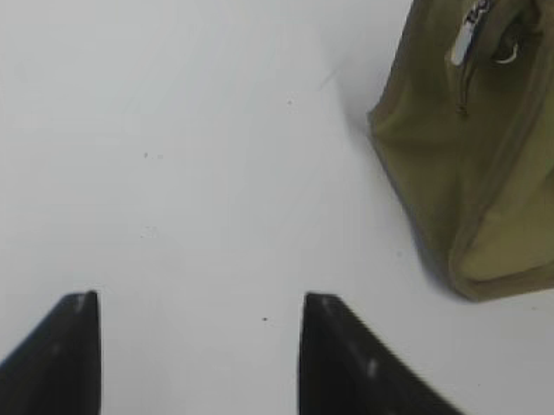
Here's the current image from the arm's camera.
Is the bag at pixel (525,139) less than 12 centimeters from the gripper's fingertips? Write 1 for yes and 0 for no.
0
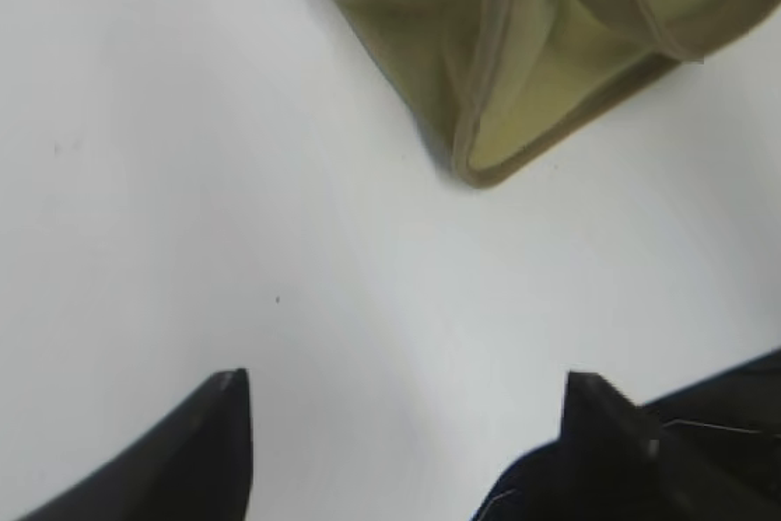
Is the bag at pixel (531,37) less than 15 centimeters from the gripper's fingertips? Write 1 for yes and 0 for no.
0
